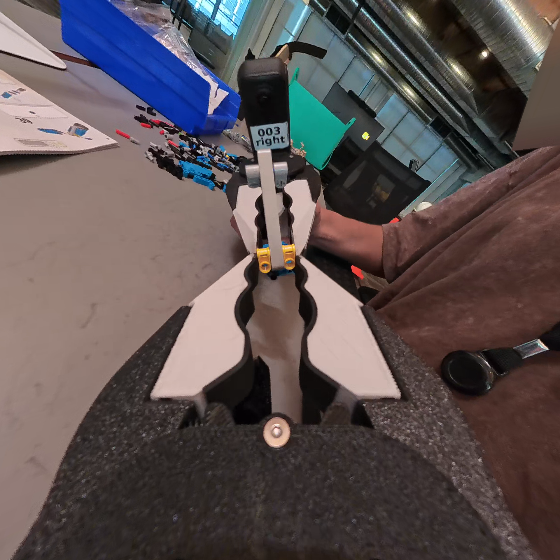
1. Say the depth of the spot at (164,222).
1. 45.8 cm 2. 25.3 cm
2
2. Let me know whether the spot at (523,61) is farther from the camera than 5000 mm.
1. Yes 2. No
2
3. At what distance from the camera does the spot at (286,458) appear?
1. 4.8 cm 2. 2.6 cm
1
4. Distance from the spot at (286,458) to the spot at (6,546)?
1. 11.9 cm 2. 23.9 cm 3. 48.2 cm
1
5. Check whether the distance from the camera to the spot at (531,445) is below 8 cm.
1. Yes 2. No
2
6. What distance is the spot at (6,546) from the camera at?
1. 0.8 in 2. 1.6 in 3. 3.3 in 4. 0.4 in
3
